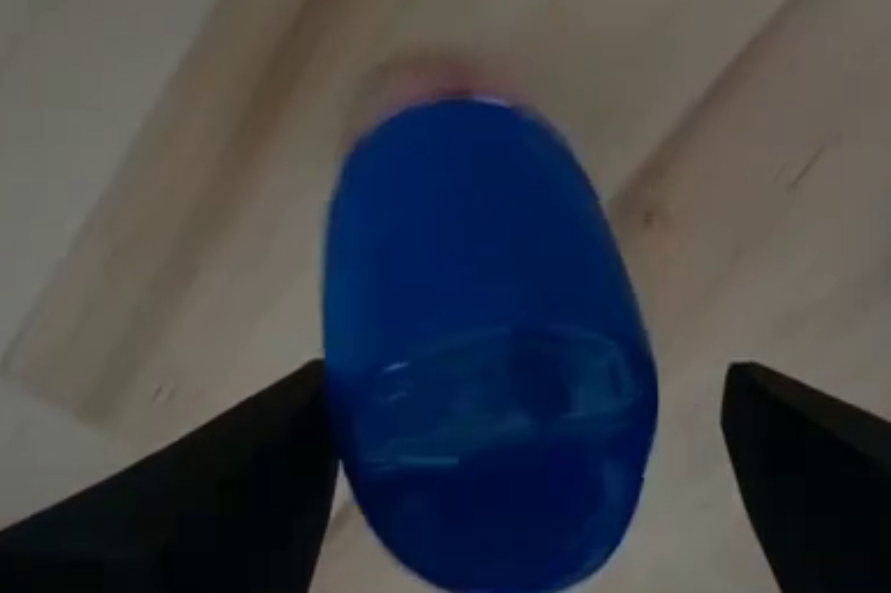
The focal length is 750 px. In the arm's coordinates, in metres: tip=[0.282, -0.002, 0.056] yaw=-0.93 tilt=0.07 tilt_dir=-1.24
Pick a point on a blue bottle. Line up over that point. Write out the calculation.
Blue bottle: at (490, 377)
Spot straight below the gripper: (547, 402)
Offset right in the image: about -0.009 m
Offset up in the image: about 0.014 m
Image right, in the arm's axes = (cos(yaw), sin(yaw)) = (cos(-0.93), sin(-0.93)) = (0.598, -0.802)
Image up, in the arm's axes = (-sin(yaw), cos(yaw)) = (0.802, 0.598)
Move = offset right * image right + offset up * image up = -0.009 * (0.598, -0.802) + 0.014 * (0.802, 0.598) = (0.006, 0.016) m
New position = tip + move = (0.282, -0.002) + (0.006, 0.016) = (0.288, 0.014) m
Length of the move = sqrt(0.006^2 + 0.016^2) = 0.017 m
Already lined up (within 0.02 m)? 0.017 < 0.02, so yes
